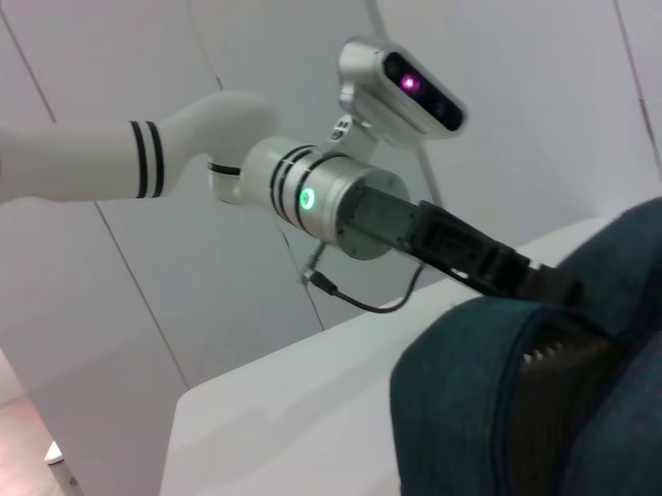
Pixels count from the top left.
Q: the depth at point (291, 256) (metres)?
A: roughly 1.382 metres
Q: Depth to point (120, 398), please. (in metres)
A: roughly 1.487 metres
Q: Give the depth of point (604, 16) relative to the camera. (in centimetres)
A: roughly 61.8 centimetres
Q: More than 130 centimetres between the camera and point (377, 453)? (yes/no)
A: no
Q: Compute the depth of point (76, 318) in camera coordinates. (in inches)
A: roughly 55.7 inches
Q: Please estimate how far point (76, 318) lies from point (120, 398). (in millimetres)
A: roughly 221 millimetres
